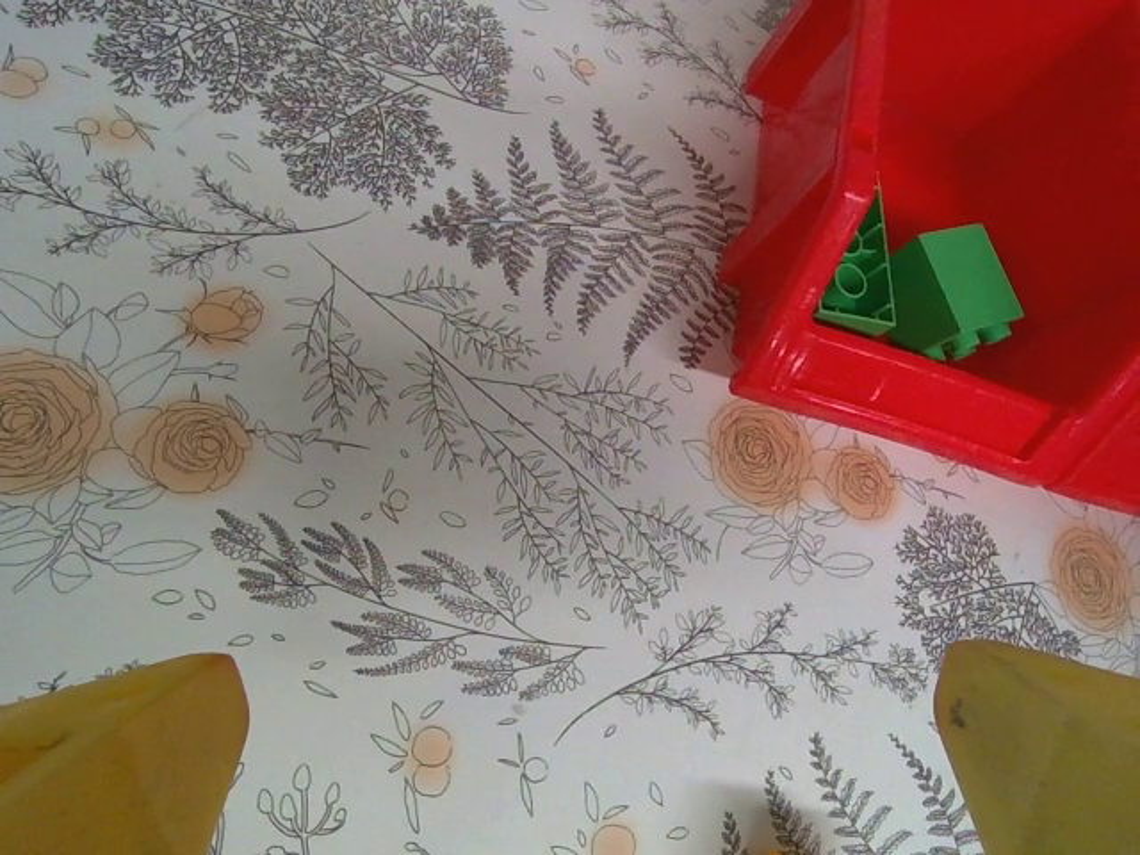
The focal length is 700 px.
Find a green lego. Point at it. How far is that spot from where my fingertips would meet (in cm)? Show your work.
Where the fingertips would meet: at (589, 682), depth ≈ 9.4 cm
Green lego: at (955, 301), depth ≈ 24.1 cm
Ahead = object depth − fingertip depth = 24.1 − 9.4 = 14.7 cm
Right of the fingertips ≈ 13.1 cm
Down from the fingertips ≈ -7.9 cm
Total distance = √(ahead² + right² + down²) = √(14.7² + 13.1² + (-7.9)²) = 21.2 cm
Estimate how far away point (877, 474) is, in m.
0.251
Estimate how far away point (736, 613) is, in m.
0.221
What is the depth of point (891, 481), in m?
0.252
